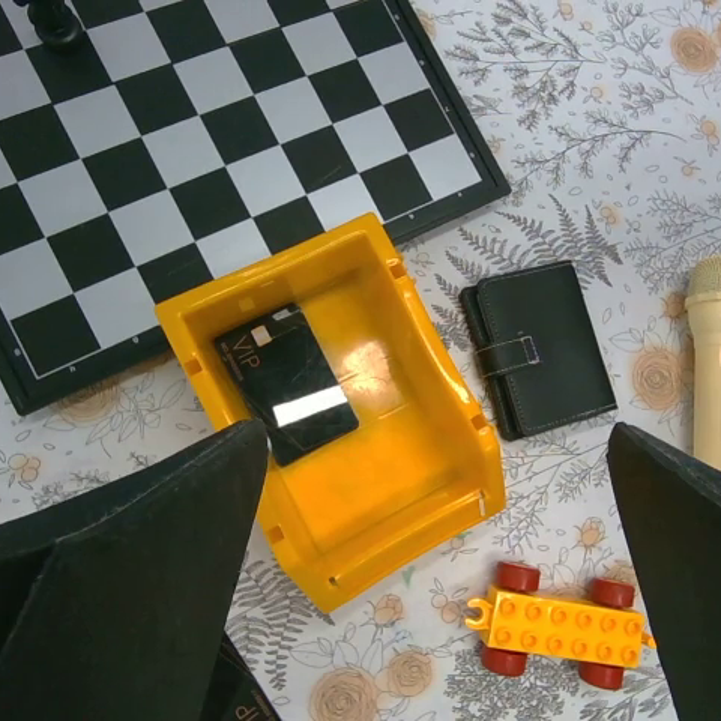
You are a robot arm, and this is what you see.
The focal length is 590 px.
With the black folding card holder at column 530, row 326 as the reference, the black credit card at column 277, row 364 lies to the left in the picture.
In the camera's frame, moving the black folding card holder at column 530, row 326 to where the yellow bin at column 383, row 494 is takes 3.7 inches to the left, 4.1 inches down and 0.7 inches back.
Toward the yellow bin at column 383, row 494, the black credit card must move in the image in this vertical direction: down.
